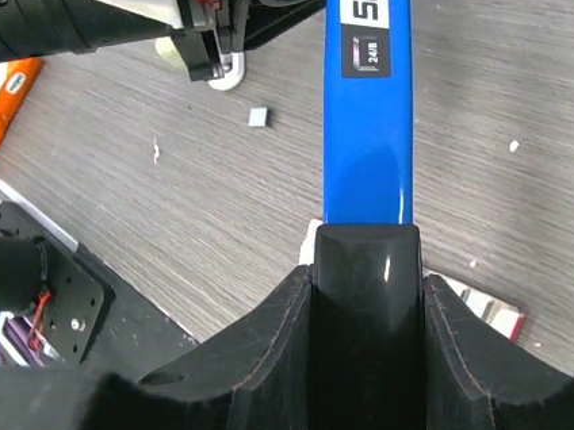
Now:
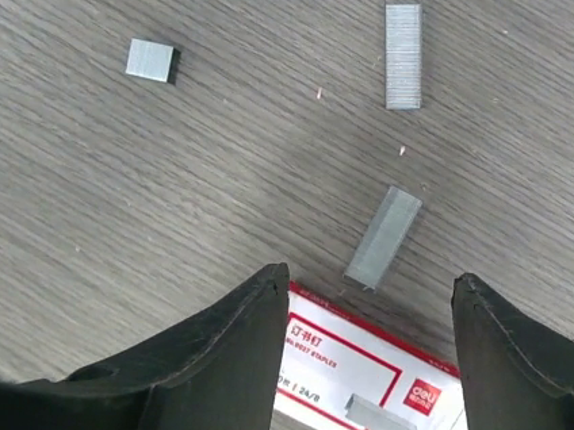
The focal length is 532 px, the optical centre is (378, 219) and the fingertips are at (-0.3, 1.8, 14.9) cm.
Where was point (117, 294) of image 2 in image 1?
[247, 243]
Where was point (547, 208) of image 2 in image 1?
[465, 147]
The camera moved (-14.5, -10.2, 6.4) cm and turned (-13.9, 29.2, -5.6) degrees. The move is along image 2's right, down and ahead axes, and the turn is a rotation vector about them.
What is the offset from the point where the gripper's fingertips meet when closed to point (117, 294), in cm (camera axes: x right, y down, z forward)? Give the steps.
In image 1: (247, 243)
Lens distortion: small
Without the rotation = (247, 243) rotated by (13.9, -29.2, 5.6) degrees = (-124, 61)
Parallax in x = -124 - 117 = -241 px
Pixels from centre = -124 - 378 = -502 px
Depth = (focal length · move right - pixels from centre · move ahead) / parallax = (532 · (-14.5) - (-502) · 6.4) / (-241) = (-7714 - (-3212.8)) / (-241) = -4501.2 / (-241) = 18.7 cm
Right of the camera = (x - centre x) · depth / focal length = (117 - 378) · 18.7 / 532 = -9.2 cm
Down from the camera = (y - centre y) · depth / focal length = (294 - 219) · 18.7 / 532 = 2.6 cm
Offset = (right, down, depth) - fingertips = (-9.2, 2.6, 18.7) - (-0.3, 1.8, 14.9) = (-8.9, 0.8, 3.8) cm
Between the fingers? no
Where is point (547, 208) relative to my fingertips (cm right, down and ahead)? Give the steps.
In image 1: (465, 147)
Lens distortion: small
Without the rotation = (465, 147) rotated by (13.9, -29.2, 5.6) degrees = (196, -6)
Parallax in x = 196 - 547 = -351 px
Pixels from centre = 196 - 378 = -182 px
Depth = (focal length · move right - pixels from centre · move ahead) / parallax = (532 · (-14.5) - (-182) · 6.4) / (-351) = (-7714 - (-1164.8)) / (-351) = -6549.2 / (-351) = 18.7 cm
Right of the camera = (x - centre x) · depth / focal length = (547 - 378) · 18.7 / 532 = 5.9 cm
Down from the camera = (y - centre y) · depth / focal length = (208 - 219) · 18.7 / 532 = -0.4 cm
Offset = (right, down, depth) - fingertips = (5.9, -0.4, 18.7) - (-0.3, 1.8, 14.9) = (6.2, -2.2, 3.8) cm
Between the fingers? no
